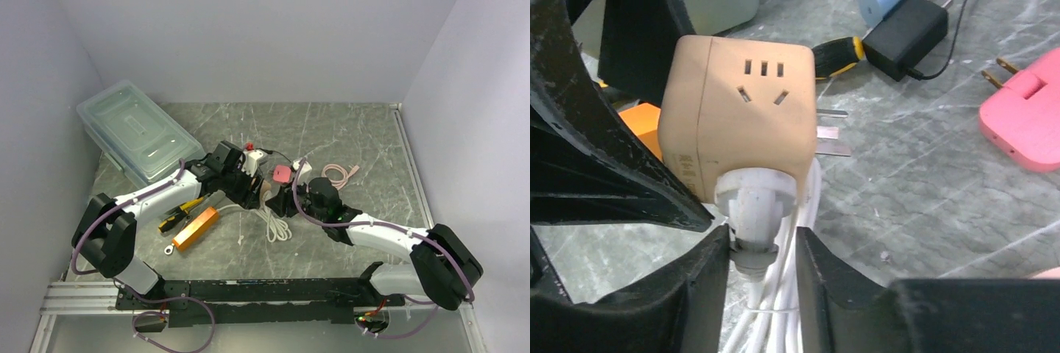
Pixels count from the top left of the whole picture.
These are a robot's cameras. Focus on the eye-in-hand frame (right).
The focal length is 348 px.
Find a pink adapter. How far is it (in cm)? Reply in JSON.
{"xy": [1048, 108], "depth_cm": 19.7}
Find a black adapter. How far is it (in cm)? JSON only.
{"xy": [908, 33], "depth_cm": 23.6}
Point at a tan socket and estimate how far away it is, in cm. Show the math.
Location: (740, 112)
Edge pixels: (661, 116), (816, 125)
Size in the image = √((816 − 661)² + (125 − 116)²) = 155 px
True size ≈ 5.5 cm
Distance = focal length × true size ÷ size in the image = 348 × 5.5 ÷ 155 = 12.3 cm
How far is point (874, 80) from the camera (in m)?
0.265
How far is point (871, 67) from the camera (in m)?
0.269
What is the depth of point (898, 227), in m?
0.229
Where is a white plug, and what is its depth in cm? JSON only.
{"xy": [756, 204], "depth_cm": 12.5}
